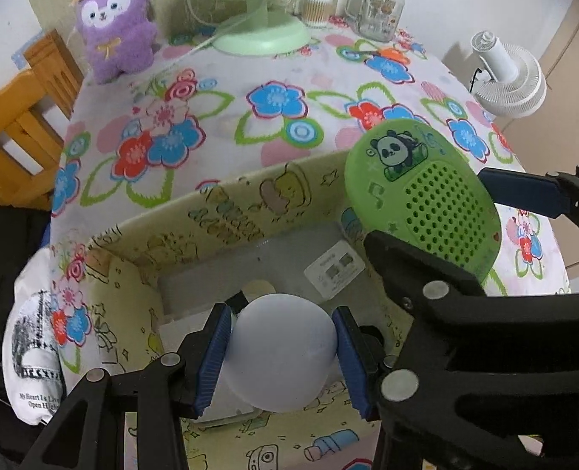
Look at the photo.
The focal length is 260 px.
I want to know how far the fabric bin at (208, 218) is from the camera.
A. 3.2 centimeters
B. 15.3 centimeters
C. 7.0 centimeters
B
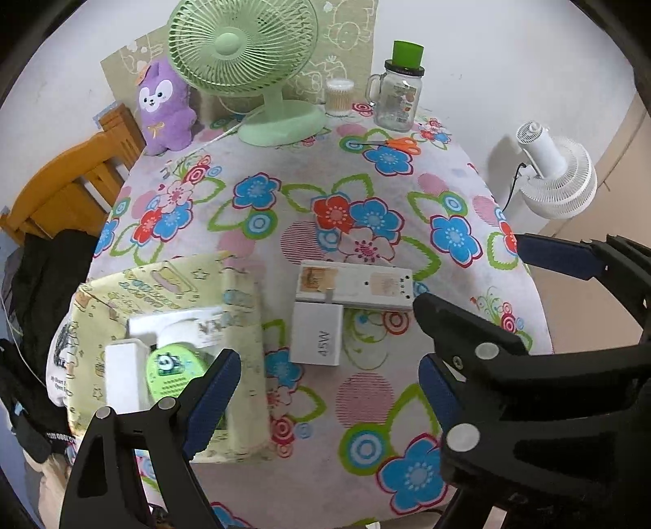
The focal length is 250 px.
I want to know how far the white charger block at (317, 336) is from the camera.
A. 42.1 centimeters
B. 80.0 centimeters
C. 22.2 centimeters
C
